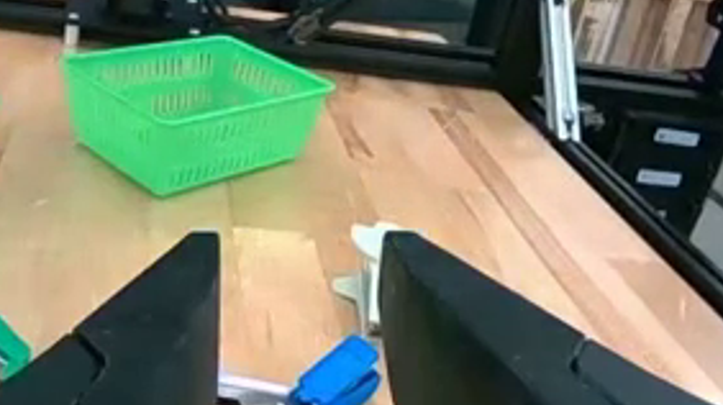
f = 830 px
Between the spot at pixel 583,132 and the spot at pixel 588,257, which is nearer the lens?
The spot at pixel 588,257
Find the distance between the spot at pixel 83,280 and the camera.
398 mm
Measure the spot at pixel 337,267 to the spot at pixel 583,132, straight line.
441 mm
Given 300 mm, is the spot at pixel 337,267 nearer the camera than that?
No
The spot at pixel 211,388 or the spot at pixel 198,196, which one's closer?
The spot at pixel 211,388
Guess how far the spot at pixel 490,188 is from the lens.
626 mm
